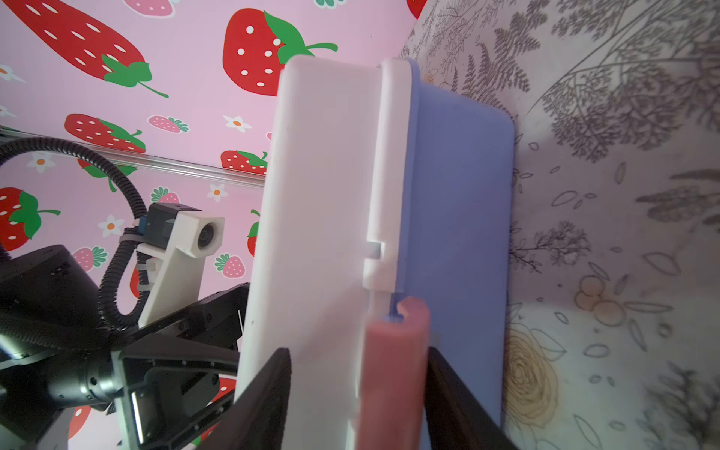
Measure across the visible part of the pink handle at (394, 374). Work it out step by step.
Real size ≈ 2.1 cm
Edges: (362, 371), (425, 377)
Size in pixels = √((425 − 362)² + (377 − 371)²) = 63 px
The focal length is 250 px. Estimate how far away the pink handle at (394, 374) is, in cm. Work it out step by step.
Depth = focal length × real size / size in pixels = 250 × 2.1 / 63 = 8.3 cm
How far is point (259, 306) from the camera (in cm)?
10.3
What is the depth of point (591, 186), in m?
0.102
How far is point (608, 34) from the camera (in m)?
0.103
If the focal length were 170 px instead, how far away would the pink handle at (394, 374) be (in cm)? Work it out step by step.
Depth = focal length × real size / size in pixels = 170 × 2.1 / 63 = 5.7 cm
